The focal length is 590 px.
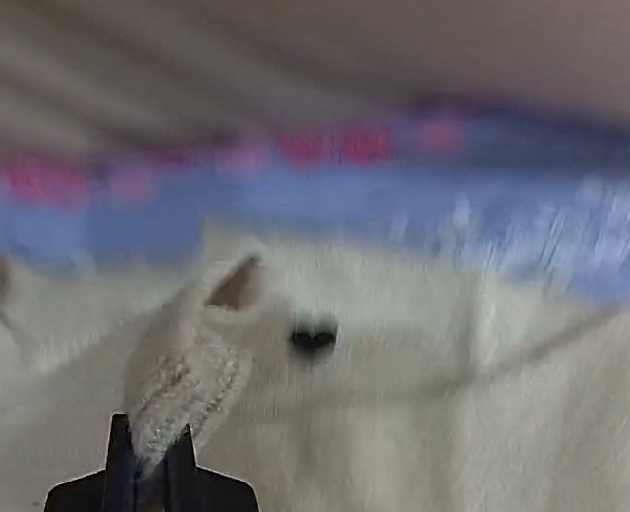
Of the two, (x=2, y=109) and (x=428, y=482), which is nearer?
(x=428, y=482)

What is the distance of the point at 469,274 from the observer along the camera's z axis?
0.248 m

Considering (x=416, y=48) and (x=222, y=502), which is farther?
(x=416, y=48)

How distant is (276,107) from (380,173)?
73 millimetres

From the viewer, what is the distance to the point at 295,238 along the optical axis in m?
0.269

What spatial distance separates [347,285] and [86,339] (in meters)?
0.119

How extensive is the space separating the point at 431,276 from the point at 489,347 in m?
0.041

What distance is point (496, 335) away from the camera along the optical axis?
8.91 inches

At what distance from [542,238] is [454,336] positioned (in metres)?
0.072

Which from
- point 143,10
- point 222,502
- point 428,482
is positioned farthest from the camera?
point 143,10

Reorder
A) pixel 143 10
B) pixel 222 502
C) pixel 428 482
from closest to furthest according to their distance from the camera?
pixel 222 502, pixel 428 482, pixel 143 10

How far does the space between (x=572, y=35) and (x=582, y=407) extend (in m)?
0.163

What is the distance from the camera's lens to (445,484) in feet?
0.650

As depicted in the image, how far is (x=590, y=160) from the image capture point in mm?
279

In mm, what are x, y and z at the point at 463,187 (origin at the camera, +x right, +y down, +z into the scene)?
(73, -33, 280)

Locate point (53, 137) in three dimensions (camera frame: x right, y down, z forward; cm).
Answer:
(-15.7, -7.5, 33.1)

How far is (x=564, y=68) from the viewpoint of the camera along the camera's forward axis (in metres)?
0.271

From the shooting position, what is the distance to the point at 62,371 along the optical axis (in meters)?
0.241

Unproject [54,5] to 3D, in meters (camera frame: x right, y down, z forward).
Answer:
(-0.118, -0.124, 0.245)

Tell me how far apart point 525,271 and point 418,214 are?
0.057 m

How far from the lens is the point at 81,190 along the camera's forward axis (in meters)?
0.312

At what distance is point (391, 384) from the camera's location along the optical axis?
212 mm

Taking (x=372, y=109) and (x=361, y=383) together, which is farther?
(x=372, y=109)
